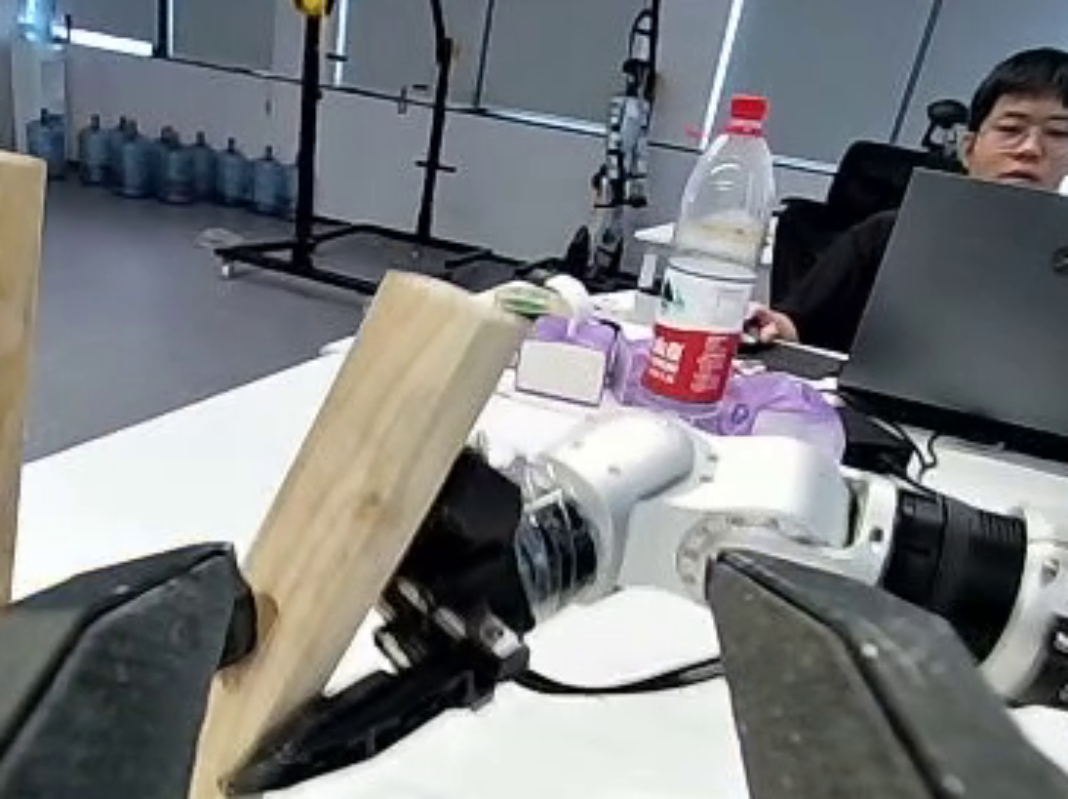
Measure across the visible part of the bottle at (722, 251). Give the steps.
Real size ≈ 7.9 cm
Endpoints: (675, 241), (758, 260)
Size in the image = sqrt((758 - 675)^2 + (260 - 241)^2) = 85 px
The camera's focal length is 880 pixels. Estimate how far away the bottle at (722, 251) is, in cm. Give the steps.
Distance = focal length * real size / size in the image = 880 * 7.9 / 85 = 81.8 cm
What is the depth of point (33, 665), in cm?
6.7
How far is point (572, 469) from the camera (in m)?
0.315
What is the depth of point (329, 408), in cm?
22.5
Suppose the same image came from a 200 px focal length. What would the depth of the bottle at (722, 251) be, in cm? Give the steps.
Distance = focal length * real size / size in the image = 200 * 7.9 / 85 = 18.6 cm
